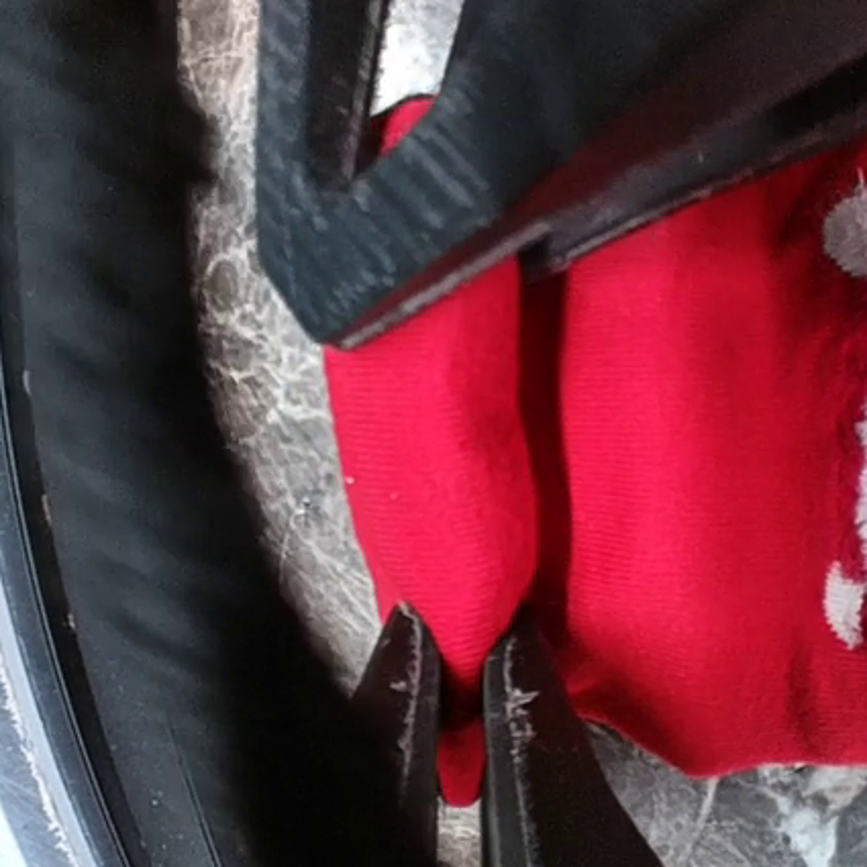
Q1. I need the distance between the fingertips and the bright red soft fabric sock. Reply in plain English.
A1. Distance from the fingertips to the bright red soft fabric sock: 4.6 cm.

